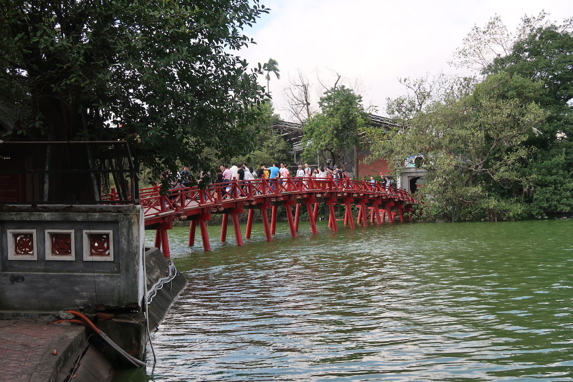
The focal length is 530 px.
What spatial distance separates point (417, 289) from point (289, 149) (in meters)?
35.4

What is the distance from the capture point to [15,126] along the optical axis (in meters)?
10.7

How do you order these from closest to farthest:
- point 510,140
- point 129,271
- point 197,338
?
1. point 129,271
2. point 197,338
3. point 510,140

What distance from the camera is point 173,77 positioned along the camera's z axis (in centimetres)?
1084

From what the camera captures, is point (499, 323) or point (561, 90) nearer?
point (499, 323)

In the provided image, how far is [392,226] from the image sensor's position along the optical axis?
3334cm

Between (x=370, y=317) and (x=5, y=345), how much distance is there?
230 inches

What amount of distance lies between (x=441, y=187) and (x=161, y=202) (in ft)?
67.7

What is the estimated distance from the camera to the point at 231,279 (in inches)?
567

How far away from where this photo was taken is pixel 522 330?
27.4 ft

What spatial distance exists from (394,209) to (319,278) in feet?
91.1

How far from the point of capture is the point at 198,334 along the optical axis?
879 cm

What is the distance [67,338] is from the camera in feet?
20.5

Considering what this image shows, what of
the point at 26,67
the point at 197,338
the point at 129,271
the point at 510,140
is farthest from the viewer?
the point at 510,140

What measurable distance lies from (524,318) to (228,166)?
15.4 meters

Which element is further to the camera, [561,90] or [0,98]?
[561,90]

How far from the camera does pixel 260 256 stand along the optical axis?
19.4 metres

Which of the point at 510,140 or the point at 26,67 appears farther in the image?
the point at 510,140

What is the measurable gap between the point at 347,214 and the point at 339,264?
57.6 ft

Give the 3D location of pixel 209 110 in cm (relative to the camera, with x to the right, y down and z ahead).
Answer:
(-161, -167, 1117)

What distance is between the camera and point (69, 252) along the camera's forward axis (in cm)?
725

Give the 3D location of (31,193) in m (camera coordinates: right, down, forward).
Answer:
(-5.70, 0.05, 11.93)

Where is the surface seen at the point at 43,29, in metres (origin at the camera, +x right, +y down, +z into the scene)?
(-4.16, -2.76, 9.15)
